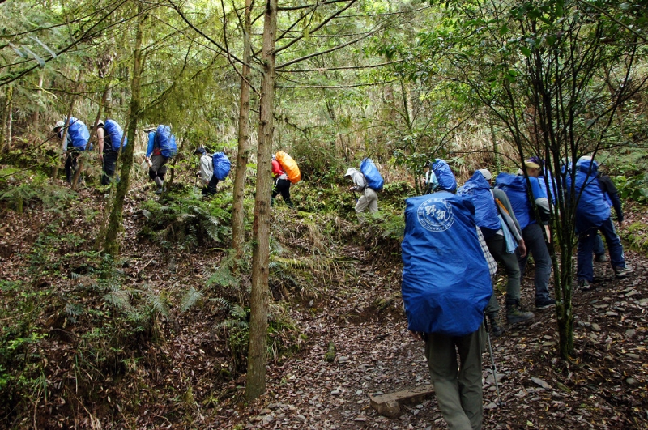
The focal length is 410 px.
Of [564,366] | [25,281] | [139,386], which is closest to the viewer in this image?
[564,366]

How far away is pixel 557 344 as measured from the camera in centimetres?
452

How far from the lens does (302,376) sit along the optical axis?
5566 mm

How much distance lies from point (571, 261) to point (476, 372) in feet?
5.52

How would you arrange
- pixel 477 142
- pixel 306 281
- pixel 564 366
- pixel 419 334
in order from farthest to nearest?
pixel 477 142 → pixel 306 281 → pixel 564 366 → pixel 419 334

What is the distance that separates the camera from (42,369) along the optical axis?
187 inches

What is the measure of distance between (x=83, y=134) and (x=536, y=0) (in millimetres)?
9027

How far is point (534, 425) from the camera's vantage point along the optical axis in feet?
11.8

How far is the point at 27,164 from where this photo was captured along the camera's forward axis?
966cm

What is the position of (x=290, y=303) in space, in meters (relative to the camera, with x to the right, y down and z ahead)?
(-0.59, 1.56, 7.27)

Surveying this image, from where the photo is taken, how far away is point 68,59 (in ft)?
20.5

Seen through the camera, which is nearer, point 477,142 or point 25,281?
point 25,281

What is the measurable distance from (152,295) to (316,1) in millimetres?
4545

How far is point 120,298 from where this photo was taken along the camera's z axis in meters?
5.62

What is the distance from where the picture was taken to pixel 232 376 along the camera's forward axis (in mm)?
5656

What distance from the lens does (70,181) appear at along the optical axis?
9555mm

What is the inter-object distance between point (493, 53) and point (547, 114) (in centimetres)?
98

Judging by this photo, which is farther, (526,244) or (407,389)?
(526,244)

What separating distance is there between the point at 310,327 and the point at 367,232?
3823 millimetres

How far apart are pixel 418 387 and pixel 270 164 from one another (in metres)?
3.14

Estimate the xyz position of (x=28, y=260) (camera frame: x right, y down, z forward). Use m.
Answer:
(-4.86, 0.75, 6.78)

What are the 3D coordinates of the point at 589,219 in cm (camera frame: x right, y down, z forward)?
(397, 6, 616)

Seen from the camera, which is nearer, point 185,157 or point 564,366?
point 564,366
